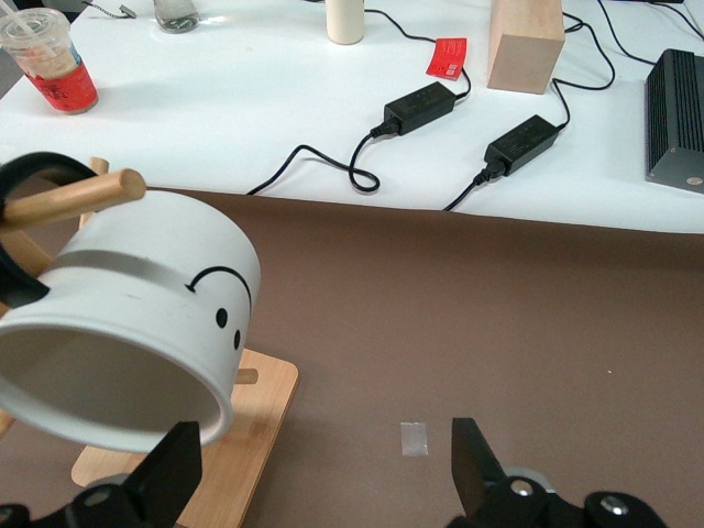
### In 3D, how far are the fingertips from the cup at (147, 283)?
88 millimeters from the fingertips.

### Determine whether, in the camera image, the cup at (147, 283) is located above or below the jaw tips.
The cup at (147, 283) appears above the jaw tips in the camera image.

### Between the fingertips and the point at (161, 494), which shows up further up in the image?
The fingertips are further up in the image.

